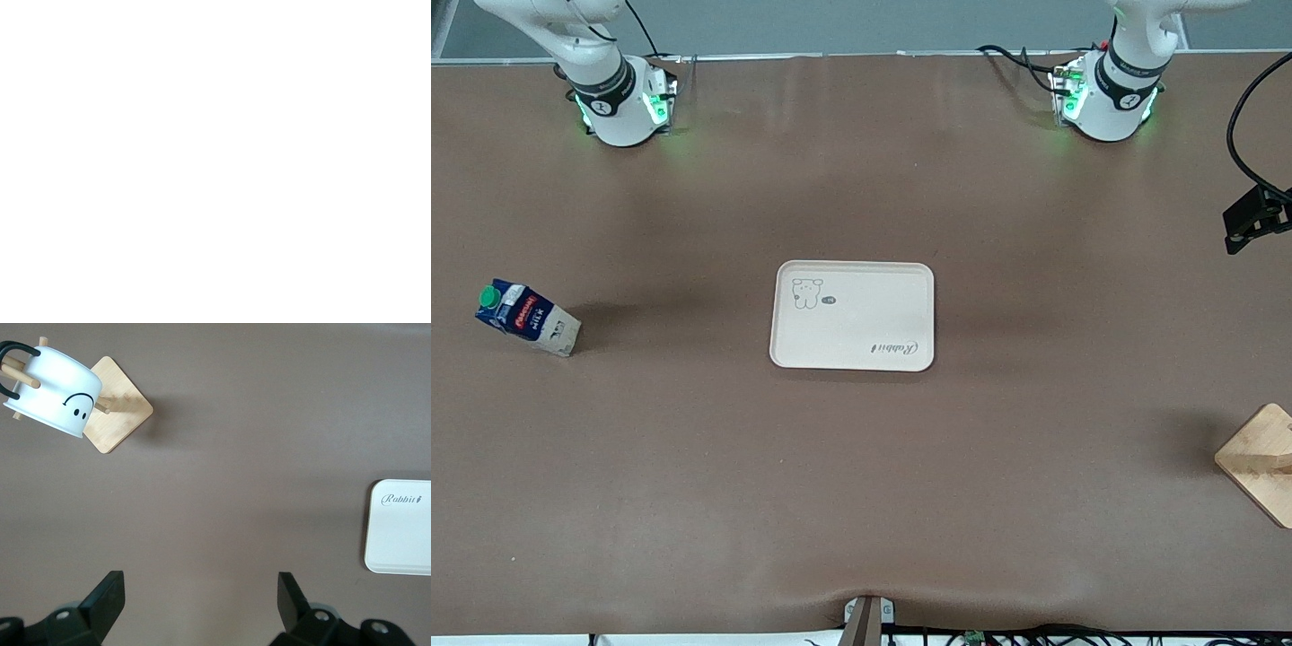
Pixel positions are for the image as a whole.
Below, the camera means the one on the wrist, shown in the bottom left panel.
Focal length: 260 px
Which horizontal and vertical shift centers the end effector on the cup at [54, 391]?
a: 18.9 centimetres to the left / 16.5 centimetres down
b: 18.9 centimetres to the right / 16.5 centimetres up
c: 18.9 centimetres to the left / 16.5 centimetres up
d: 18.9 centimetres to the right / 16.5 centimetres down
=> c
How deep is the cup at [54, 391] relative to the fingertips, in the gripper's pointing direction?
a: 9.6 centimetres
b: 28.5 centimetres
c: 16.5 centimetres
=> c
